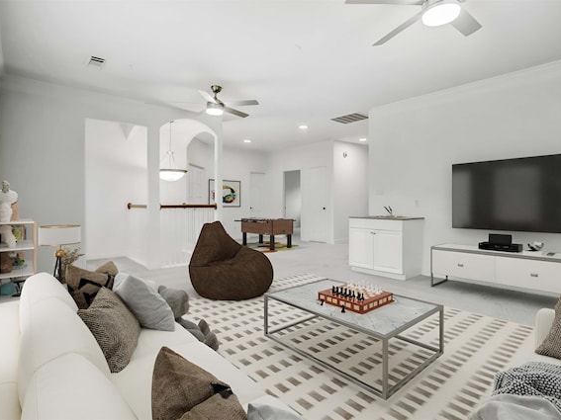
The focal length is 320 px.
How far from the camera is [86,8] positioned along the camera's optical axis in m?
2.66

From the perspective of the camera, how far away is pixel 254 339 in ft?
8.59

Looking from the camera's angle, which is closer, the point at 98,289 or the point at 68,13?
the point at 98,289

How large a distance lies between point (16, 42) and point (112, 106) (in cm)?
167

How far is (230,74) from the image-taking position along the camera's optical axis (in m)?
4.04

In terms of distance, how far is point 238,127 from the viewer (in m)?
7.01

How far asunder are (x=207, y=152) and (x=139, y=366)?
803cm

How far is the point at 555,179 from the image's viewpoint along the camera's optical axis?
361 cm

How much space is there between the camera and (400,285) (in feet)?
14.3

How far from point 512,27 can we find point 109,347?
4.03 m

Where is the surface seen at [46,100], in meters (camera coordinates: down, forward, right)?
(-1.51, 4.38, -3.23)

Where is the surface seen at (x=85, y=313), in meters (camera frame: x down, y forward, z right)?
(0.47, 1.45, -0.89)

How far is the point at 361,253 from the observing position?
16.8 ft

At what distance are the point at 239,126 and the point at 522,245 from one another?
5312mm

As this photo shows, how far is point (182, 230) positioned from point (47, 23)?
3.70 meters

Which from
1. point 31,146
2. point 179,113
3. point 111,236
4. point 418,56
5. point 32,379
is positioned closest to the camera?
point 32,379

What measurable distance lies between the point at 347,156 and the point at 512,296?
562 centimetres

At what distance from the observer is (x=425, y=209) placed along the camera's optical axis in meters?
4.89

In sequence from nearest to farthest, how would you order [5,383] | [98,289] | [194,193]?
1. [5,383]
2. [98,289]
3. [194,193]

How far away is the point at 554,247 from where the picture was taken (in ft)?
12.3

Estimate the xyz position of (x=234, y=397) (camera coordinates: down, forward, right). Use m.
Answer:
(0.47, 0.80, -0.11)

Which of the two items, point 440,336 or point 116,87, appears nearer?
point 440,336
